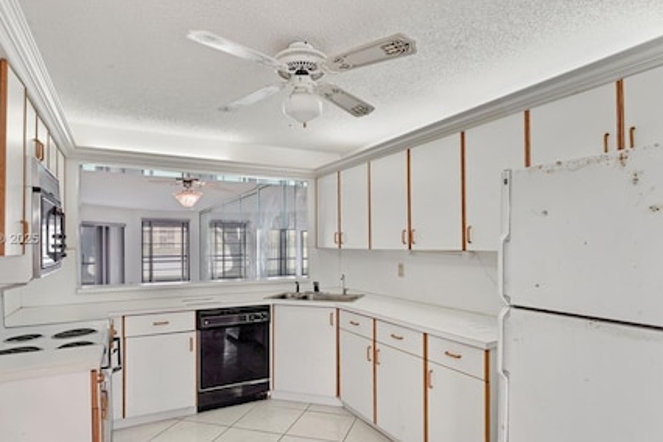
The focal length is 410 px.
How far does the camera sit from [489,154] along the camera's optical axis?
2.46 m

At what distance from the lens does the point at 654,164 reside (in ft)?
4.19

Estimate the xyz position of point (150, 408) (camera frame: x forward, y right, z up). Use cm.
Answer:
(312, -140, -146)

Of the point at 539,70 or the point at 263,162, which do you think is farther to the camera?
the point at 263,162

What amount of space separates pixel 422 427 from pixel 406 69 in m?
2.17

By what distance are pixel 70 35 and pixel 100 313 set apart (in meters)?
1.97

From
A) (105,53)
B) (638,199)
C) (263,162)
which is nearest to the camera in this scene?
(638,199)

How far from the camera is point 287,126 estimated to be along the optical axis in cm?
363

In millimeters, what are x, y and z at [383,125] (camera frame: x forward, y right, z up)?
(3592, 458, 820)

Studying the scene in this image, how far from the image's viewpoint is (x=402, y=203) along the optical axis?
10.5 ft

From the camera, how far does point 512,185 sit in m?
1.76

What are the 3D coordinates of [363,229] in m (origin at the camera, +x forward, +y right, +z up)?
(3.64, 0.29, -0.09)

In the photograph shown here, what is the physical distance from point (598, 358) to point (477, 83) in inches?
72.6

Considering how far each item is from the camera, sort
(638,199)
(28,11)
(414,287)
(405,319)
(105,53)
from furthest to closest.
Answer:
(414,287) → (405,319) → (105,53) → (28,11) → (638,199)

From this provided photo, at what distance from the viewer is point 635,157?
4.35ft

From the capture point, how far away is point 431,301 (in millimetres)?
3271

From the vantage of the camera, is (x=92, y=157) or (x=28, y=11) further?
(x=92, y=157)

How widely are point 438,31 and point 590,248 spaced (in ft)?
4.03

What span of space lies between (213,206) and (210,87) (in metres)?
1.82

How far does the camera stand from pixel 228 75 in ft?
8.26

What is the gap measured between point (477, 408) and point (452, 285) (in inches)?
44.0

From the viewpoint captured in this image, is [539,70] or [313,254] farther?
[313,254]

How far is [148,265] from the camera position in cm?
406
